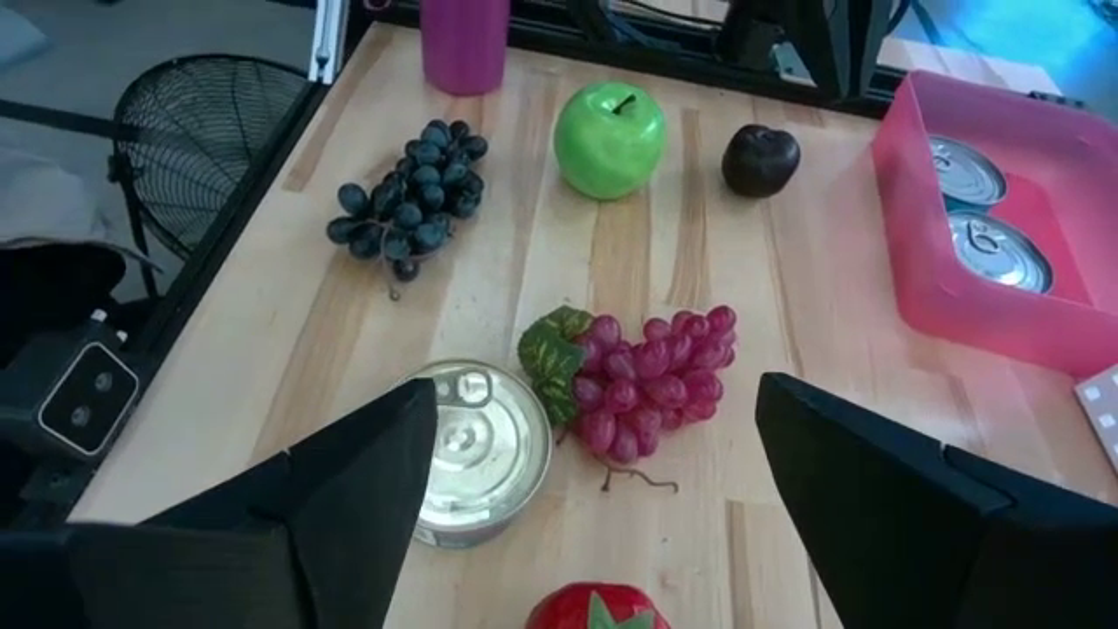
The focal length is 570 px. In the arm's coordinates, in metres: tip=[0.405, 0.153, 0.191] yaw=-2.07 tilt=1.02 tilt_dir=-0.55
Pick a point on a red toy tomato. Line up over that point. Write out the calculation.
Red toy tomato: pixel (587, 605)
Where the gripper would land: (548, 592)
Offset right in the image ≈ 0.014 m
Offset up in the image ≈ -0.008 m
Image right, in the arm's axes = (cos(yaw), sin(yaw)) = (cos(-2.07), sin(-2.07)) = (-0.479, -0.878)
Image up, in the arm's axes = (-sin(yaw), cos(yaw)) = (0.878, -0.479)
Move = offset right * image right + offset up * image up = 0.014 * (-0.479, -0.878) + (-0.008) * (0.878, -0.479) = (-0.014, -0.008) m
Target = tip + move = (0.405, 0.153) + (-0.014, -0.008) = (0.391, 0.145) m
Distance to move = sqrt((-0.014)^2 + (-0.008)^2) = 0.016 m
Already lined up (within 0.02 m)? 0.016 < 0.02, so yes
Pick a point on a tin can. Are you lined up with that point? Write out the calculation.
Tin can: pixel (491, 456)
Where the gripper would land: (548, 592)
Offset right in the image ≈ -0.028 m
Offset up in the image ≈ 0.057 m
Image right, in the arm's axes = (cos(yaw), sin(yaw)) = (cos(-2.07), sin(-2.07)) = (-0.479, -0.878)
Image up, in the arm's axes = (-sin(yaw), cos(yaw)) = (0.878, -0.479)
Move = offset right * image right + offset up * image up = -0.028 * (-0.479, -0.878) + 0.057 * (0.878, -0.479) = (0.063, -0.003) m
Target = tip + move = (0.405, 0.153) + (0.063, -0.003) = (0.468, 0.150) m
Distance to move = sqrt(0.063^2 + (-0.003)^2) = 0.063 m
Lined up (within 0.02 m)? 0.063 >= 0.02, so no
